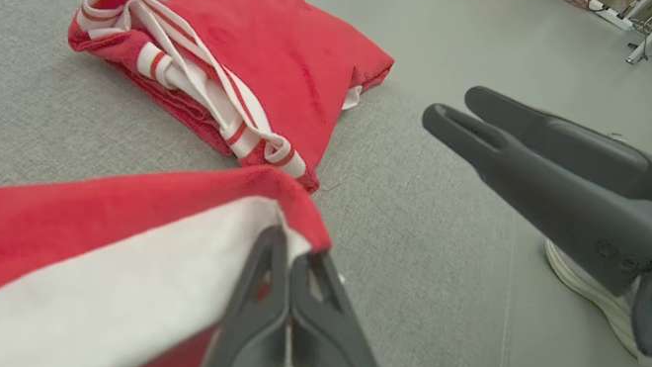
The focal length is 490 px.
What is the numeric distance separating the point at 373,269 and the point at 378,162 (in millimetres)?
90

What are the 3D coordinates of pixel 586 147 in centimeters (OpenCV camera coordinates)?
(9.6, -1.3, 19.0)

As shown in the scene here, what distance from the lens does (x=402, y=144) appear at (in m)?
0.35

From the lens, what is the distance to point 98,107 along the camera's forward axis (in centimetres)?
24.1

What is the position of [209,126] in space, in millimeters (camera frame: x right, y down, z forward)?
(-62, -31, 254)

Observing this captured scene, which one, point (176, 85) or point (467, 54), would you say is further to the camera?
point (467, 54)

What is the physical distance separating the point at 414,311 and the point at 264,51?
0.17 m

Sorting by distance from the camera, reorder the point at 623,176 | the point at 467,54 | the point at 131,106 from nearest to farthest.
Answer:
the point at 623,176, the point at 131,106, the point at 467,54

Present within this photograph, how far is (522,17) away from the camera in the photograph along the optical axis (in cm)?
239.4

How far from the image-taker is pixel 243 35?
285 millimetres

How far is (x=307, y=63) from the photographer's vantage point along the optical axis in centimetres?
29.4

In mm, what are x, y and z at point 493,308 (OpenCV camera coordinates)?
(91, 68, 270)

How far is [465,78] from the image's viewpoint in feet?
5.67

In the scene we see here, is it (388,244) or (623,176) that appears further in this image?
(388,244)

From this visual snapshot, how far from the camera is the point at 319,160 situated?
26.7 cm

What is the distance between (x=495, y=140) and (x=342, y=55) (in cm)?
17.7

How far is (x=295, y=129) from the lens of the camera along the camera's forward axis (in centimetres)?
26.5

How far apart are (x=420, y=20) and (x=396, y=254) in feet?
6.04

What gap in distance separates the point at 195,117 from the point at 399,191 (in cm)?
13.1

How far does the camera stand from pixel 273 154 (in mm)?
230

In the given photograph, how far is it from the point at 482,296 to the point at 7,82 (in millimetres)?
274

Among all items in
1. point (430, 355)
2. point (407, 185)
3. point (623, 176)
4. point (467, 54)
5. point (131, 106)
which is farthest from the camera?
point (467, 54)
